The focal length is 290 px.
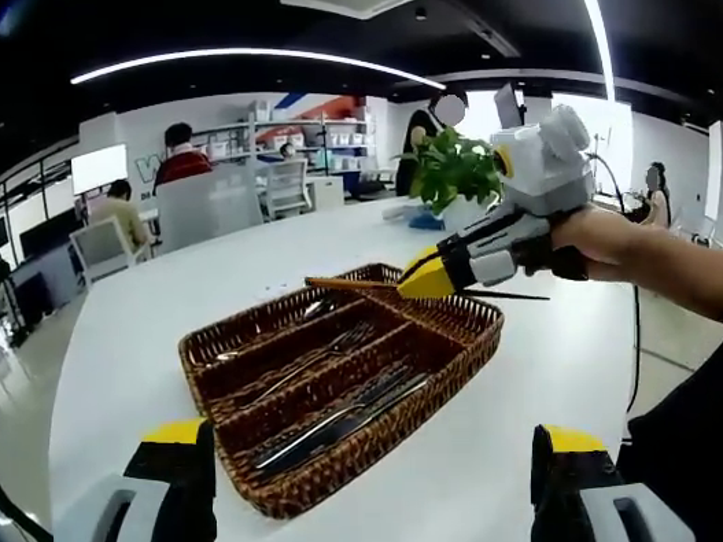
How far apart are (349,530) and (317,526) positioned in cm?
2.4

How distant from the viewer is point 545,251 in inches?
7.57

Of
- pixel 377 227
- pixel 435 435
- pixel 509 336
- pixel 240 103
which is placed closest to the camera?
pixel 435 435

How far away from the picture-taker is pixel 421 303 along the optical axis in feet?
1.48

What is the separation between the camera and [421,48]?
10.979 feet

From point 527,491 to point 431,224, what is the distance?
2.628 ft

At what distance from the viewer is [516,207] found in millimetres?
209

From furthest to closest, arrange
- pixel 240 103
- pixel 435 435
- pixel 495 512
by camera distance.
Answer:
1. pixel 240 103
2. pixel 435 435
3. pixel 495 512

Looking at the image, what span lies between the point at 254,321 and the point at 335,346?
12.1cm

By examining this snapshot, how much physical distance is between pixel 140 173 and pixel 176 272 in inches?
158.01

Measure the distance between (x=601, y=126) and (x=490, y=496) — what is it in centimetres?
482.3

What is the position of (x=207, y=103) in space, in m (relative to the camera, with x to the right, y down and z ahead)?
(-2.422, -2.620, 3.510)

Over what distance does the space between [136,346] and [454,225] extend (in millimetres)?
845

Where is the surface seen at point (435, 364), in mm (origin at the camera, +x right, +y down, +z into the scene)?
(87, 110, 323)

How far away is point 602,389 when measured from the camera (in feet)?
0.79

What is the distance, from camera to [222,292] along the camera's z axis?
55.0 centimetres

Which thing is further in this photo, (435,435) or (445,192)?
(445,192)

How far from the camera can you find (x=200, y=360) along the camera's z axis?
331mm

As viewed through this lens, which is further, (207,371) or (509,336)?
(509,336)

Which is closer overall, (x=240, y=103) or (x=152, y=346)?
(x=152, y=346)

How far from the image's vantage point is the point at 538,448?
77mm

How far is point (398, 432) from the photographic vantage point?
0.23m

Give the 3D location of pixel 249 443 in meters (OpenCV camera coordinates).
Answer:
(-0.109, 0.161, 0.224)
